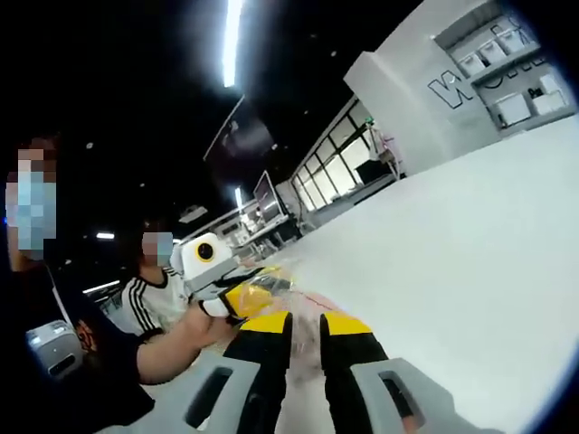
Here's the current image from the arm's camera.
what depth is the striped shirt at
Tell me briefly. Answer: Its depth is about 19.0 inches.
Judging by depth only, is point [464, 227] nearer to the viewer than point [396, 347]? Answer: no
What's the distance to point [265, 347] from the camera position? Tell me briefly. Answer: It's roughly 2.6 inches from the lens.
